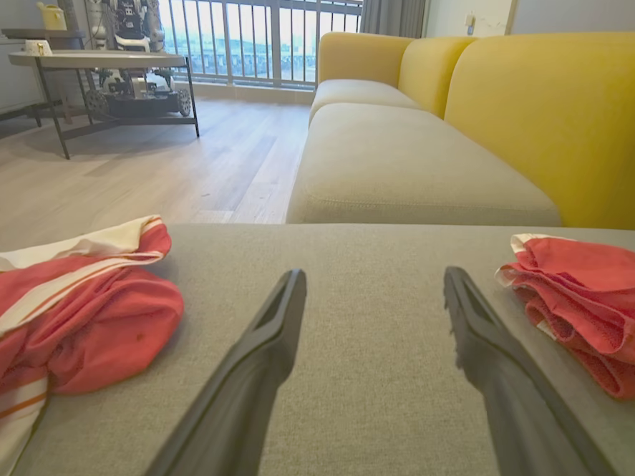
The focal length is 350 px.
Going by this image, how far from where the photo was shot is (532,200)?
0.677 m

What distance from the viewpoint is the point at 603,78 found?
2.016 ft

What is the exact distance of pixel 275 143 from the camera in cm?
233.9

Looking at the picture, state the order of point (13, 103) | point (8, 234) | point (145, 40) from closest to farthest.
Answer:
point (8, 234) → point (13, 103) → point (145, 40)

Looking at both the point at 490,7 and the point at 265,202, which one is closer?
the point at 265,202

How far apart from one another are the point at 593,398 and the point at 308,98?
3.827 m

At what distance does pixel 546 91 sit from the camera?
79.6 cm

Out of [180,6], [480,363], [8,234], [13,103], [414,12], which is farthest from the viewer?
[180,6]

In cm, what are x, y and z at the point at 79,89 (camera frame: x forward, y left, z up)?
(259.1, 159.2, 100.1)

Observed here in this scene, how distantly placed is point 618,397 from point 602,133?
61.5 cm

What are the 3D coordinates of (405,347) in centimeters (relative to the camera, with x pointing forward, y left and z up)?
(26.8, -6.9, -8.7)

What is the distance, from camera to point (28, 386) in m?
0.233

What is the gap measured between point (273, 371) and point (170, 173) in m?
1.843

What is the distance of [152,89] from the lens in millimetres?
2829

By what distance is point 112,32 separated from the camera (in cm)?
251.7

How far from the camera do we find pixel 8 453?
0.681 ft

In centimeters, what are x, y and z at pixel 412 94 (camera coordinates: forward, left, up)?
(213.9, -59.2, 90.0)

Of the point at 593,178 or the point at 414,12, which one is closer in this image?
the point at 593,178

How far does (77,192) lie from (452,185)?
1500 millimetres

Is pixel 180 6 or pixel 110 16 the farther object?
pixel 180 6

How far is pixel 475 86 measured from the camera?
1.243 metres

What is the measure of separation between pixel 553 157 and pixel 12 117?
3255 mm

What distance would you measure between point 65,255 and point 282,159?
1811mm
